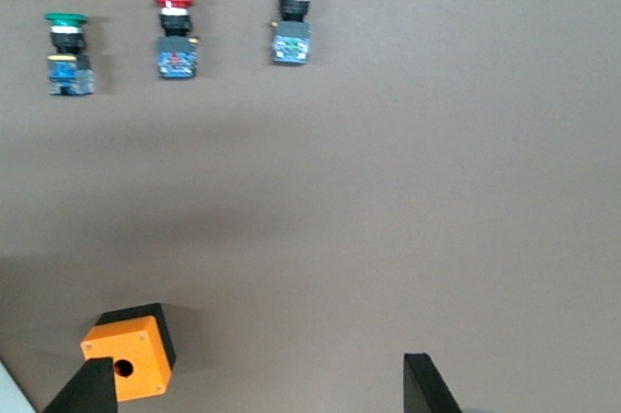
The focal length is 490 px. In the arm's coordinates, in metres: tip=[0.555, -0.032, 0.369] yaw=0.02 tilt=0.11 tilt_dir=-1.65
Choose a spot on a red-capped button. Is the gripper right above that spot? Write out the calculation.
Red-capped button: at (169, 0)
Spot straight below the gripper: (281, 163)
Offset right in the image ~ -0.103 m
Offset up in the image ~ 0.164 m
Image right, in the arm's axes = (cos(yaw), sin(yaw)) = (cos(0.02), sin(0.02)) = (1.000, 0.020)
Image up, in the arm's axes = (-sin(yaw), cos(yaw)) = (-0.020, 1.000)
Move = offset right * image right + offset up * image up = -0.103 * (1.000, 0.020) + 0.164 * (-0.020, 1.000) = (-0.106, 0.162) m
New position = tip + move = (0.555, -0.032) + (-0.106, 0.162) = (0.449, 0.130) m
Length of the move = sqrt((-0.106)**2 + 0.162**2) = 0.194 m
Lined up (within 0.02 m)? 0.194 >= 0.02, so no
